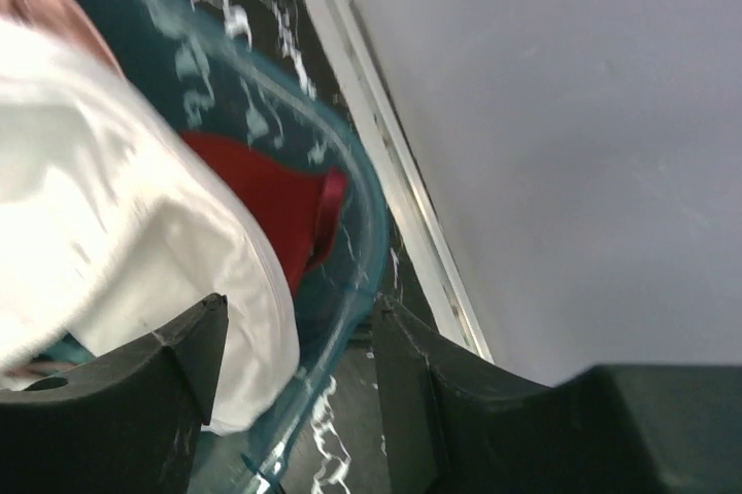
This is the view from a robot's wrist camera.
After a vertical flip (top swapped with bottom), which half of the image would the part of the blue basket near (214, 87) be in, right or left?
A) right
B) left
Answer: B
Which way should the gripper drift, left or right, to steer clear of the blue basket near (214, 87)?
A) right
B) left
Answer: A
